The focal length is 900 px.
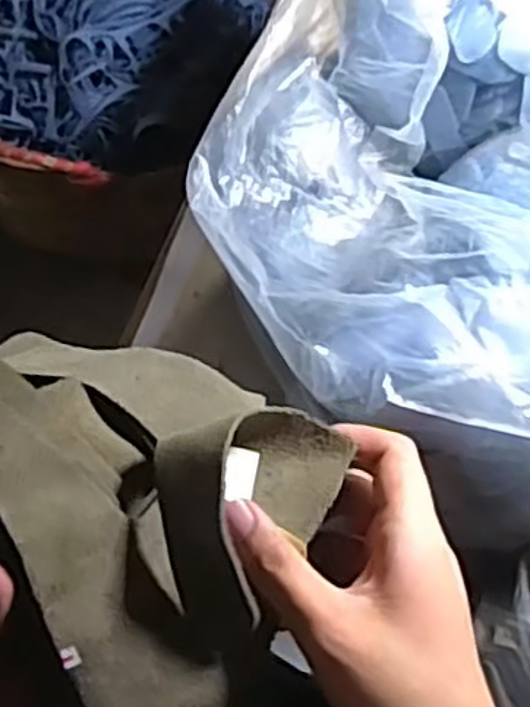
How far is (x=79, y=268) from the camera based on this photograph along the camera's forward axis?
5.465 feet

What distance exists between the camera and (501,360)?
0.44 meters

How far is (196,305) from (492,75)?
296 mm

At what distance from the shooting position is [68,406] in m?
0.36

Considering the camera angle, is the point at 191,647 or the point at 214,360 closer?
the point at 191,647

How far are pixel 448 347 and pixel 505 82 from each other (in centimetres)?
18.5

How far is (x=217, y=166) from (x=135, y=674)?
301 mm

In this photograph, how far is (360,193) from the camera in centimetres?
56.6

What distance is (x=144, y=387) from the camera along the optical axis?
373 mm

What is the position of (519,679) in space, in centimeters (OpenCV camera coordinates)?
(15.3, 19.7, 54.6)

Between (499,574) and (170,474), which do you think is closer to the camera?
(170,474)

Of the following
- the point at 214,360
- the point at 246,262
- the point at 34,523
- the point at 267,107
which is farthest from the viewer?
the point at 214,360

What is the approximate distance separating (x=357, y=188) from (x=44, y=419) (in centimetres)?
29.0

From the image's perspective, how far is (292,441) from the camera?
369mm

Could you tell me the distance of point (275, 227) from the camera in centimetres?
54.0

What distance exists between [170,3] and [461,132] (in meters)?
0.96

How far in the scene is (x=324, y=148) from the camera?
0.56m

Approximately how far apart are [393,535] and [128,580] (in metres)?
0.10

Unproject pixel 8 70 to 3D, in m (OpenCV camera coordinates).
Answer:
(-0.399, -0.439, 1.381)

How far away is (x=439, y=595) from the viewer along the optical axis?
347mm

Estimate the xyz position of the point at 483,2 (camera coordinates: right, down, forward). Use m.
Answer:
(0.124, -0.199, 0.515)

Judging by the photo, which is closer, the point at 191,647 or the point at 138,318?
the point at 191,647

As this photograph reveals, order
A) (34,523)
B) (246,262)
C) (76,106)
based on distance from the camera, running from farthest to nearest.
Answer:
(76,106) > (246,262) > (34,523)
